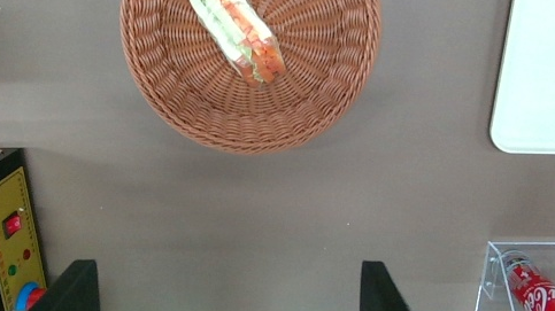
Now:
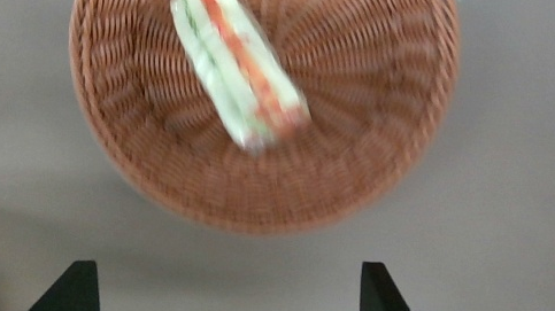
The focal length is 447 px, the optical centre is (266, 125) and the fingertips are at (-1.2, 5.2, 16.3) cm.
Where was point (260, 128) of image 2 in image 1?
[247, 52]
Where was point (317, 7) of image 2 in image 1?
out of view
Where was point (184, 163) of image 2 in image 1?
[196, 105]
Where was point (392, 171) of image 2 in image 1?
[342, 100]
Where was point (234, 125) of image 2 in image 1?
[231, 51]
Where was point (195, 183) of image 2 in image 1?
[205, 117]
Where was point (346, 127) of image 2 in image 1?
[311, 77]
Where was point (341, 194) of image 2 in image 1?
[309, 121]
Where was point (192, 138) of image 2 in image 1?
[202, 87]
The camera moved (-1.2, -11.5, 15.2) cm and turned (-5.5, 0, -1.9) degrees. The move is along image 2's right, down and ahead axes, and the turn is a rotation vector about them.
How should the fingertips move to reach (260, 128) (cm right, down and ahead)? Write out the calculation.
Match in image 1: (247, 52)
Lens distortion: small
Corrected for the turn = (247, 52) rotated by (5.5, 0, 1.9) degrees = (250, 7)
Disparity in y = 7 - 128 = -121 px
Pixels from centre = 7 - 125 = -118 px
Depth = (focal length * move down - pixels from centre * move ahead) / disparity = (447 * (-11.5) - (-118) * 15.2) / (-121) = (-5140.5 - (-1793.6)) / (-121) = -3346.9 / (-121) = 27.7 cm
Right of the camera = (x - centre x) * depth / focal length = (260 - 266) * 27.7 / 447 = -0.4 cm
Down from the camera = (y - centre y) * depth / focal length = (128 - 125) * 27.7 / 447 = 0.2 cm
From the fingertips = (right, down, depth) - fingertips = (-0.4, 0.2, 27.7) - (-1.2, 5.2, 16.3) = (0.8, -5.0, 11.4) cm
Would the fingertips close on that exact spot? no
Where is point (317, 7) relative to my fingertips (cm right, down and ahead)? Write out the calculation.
Match in image 1: out of view, so can't triangulate
Estimated depth ~ 36.4 cm
Right of the camera = (x - centre x) * depth / focal length = (317 - 266) * 36.4 / 447 = 4.2 cm
Down from the camera = (y - centre y) * depth / focal length = (7 - 125) * 36.4 / 447 = -9.6 cm
From the fingertips = (right, down, depth) - fingertips = (4.2, -9.6, 36.4) - (-1.2, 5.2, 16.3) = (5.4, -14.8, 20.1) cm
Would the fingertips close on that exact spot? no
